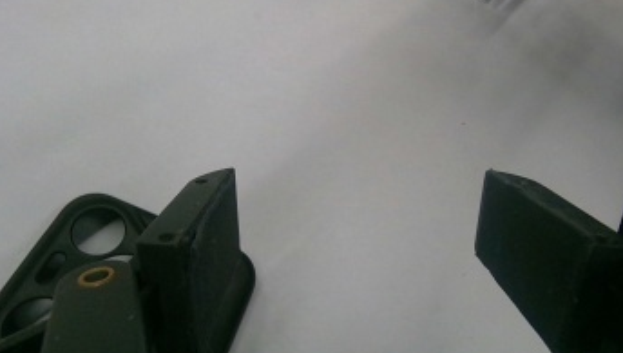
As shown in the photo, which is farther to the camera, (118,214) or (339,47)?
(339,47)

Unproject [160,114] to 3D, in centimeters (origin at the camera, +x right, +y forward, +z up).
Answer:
(-7.2, 19.0, 2.9)

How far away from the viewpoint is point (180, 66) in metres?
0.207

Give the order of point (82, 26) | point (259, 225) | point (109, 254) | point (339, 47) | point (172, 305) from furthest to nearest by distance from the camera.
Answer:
point (339, 47), point (82, 26), point (259, 225), point (109, 254), point (172, 305)

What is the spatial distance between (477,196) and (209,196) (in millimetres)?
175

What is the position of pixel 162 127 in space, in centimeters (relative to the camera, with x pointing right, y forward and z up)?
(-7.0, 18.7, 2.3)

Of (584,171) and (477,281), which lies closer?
(477,281)

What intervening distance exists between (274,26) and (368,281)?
15.9 centimetres

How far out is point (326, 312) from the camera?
0.541ft

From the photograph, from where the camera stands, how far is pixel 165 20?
220mm

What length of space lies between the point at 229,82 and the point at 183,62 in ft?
0.083

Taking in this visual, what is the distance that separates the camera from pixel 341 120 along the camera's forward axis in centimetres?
21.8

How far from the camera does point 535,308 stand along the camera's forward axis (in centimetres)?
8.3

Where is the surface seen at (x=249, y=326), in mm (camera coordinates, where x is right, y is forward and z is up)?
(-25, 154, -60)

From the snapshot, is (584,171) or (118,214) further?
(584,171)

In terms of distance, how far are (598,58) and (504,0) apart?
9.2 centimetres

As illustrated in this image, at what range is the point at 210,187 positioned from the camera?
0.302ft

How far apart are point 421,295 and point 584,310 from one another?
11.2 cm

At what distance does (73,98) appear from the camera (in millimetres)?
182

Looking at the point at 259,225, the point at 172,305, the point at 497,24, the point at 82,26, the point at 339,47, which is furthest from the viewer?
the point at 497,24

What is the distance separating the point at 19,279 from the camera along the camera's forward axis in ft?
0.427

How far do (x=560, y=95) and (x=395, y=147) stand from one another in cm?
15.8

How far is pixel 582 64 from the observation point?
1.026 feet
